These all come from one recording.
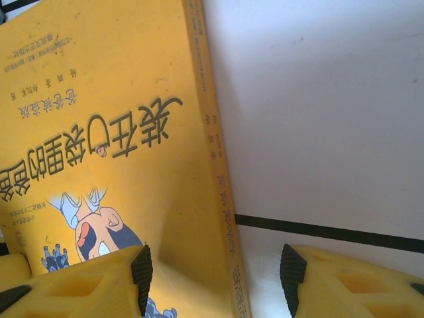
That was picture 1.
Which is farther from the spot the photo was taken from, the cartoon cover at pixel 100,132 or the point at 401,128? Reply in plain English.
Looks like the cartoon cover at pixel 100,132.
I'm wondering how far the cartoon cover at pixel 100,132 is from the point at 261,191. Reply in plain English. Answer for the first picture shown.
Around 67 mm.
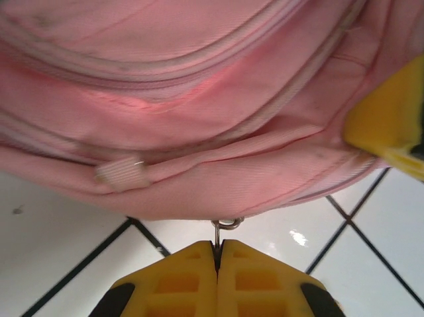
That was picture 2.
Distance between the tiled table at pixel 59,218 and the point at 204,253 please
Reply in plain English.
Just about 91 mm.
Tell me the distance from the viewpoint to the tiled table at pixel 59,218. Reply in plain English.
That's 132 mm.
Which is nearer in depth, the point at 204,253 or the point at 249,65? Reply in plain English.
The point at 204,253 is closer to the camera.
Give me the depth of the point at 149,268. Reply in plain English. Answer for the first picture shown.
Somewhere near 89 mm.
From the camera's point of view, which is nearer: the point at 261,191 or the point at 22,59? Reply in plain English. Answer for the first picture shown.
The point at 261,191 is closer to the camera.
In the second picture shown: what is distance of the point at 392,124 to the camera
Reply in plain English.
It's about 87 mm away.
